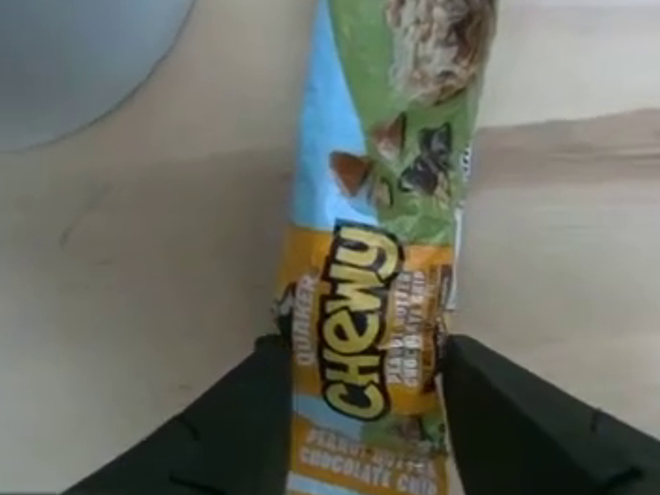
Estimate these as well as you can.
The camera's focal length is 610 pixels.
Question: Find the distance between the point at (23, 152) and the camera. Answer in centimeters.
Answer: 12.6 cm or so.

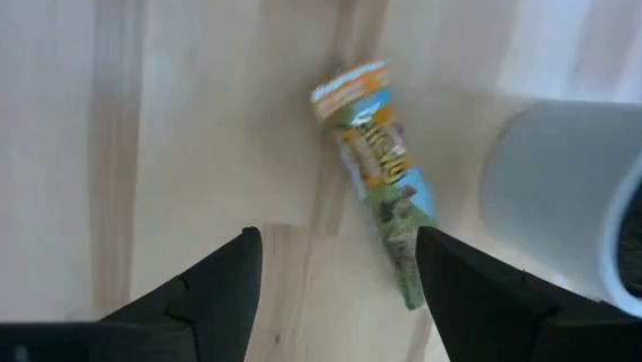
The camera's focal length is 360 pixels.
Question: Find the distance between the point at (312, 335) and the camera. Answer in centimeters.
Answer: 20.7 cm or so.

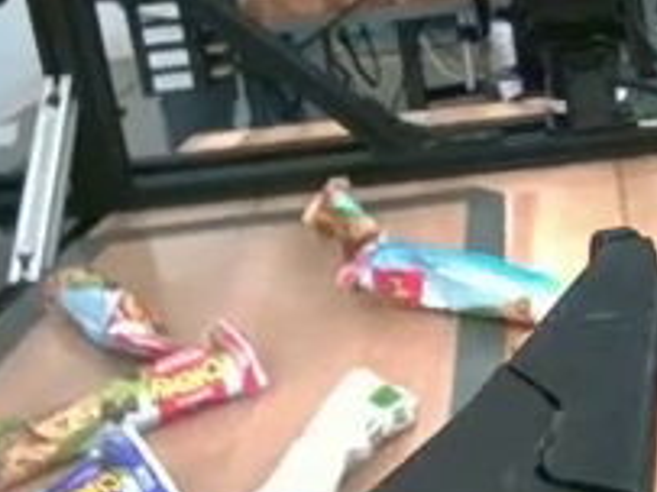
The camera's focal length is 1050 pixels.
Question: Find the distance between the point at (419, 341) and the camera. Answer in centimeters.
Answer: 54.8 cm or so.

